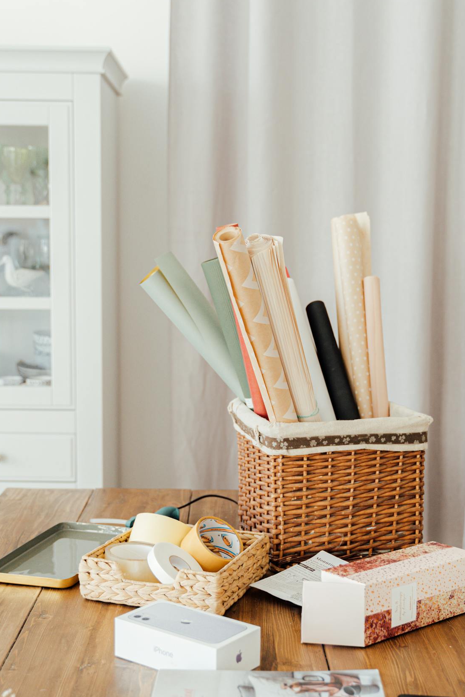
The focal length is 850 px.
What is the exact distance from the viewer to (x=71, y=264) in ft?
7.08

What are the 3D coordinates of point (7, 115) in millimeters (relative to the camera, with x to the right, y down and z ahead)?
(-560, -581, 2138)

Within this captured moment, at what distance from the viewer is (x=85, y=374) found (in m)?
2.18

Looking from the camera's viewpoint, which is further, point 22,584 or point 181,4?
point 181,4

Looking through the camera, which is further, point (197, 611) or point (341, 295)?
point (341, 295)

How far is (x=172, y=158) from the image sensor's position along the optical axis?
92.3 inches

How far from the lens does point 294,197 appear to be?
2405 mm

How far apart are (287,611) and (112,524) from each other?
0.39 meters

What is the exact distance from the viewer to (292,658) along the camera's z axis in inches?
35.3

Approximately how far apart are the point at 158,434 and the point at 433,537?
2.86ft

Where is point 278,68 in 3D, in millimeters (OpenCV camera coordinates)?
(125, -762, 2329)

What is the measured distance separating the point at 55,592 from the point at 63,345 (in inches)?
45.8

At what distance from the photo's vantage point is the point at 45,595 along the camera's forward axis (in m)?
1.07

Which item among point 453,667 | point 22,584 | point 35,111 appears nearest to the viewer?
point 453,667

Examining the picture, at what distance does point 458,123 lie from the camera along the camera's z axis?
7.89 feet

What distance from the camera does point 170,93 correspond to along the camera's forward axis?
234 centimetres

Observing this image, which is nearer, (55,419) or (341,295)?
(341,295)

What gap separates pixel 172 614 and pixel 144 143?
1876 millimetres

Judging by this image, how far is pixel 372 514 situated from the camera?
1.19 m

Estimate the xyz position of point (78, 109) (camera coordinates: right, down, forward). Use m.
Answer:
(-0.38, -0.59, 2.13)

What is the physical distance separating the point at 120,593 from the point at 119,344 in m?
1.61

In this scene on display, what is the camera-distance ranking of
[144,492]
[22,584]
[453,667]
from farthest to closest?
1. [144,492]
2. [22,584]
3. [453,667]

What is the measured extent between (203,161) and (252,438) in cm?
130
